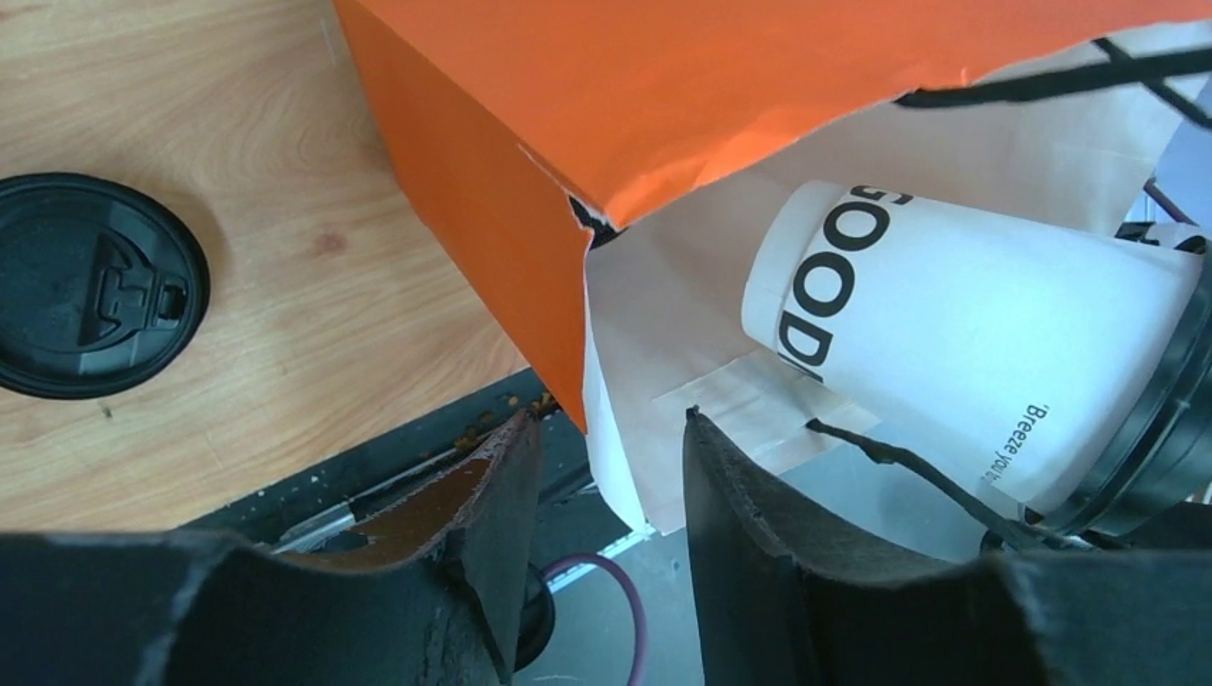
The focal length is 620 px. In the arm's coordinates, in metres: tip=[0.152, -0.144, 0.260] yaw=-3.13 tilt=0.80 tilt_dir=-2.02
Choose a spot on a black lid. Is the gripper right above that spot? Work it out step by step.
Black lid: pixel (103, 260)
Where the gripper would land: (436, 304)
Error right in the picture ≈ -0.148 m
Error up in the picture ≈ 0.030 m
Picture right, in the arm's axes = (cos(yaw), sin(yaw)) = (cos(-3.13), sin(-3.13)) = (-1.000, -0.012)
Picture up, in the arm's axes = (-sin(yaw), cos(yaw)) = (0.012, -1.000)
Move = error right × picture right + error up × picture up = -0.148 × (-1.000, -0.012) + 0.030 × (0.012, -1.000) = (0.148, -0.028) m
New position = tip + move = (0.152, -0.144) + (0.148, -0.028) = (0.300, -0.172) m
Length of the move = √(0.148² + (-0.028)²) = 0.151 m
Lined up (within 0.02 m)? 0.151 ≥ 0.02, so no
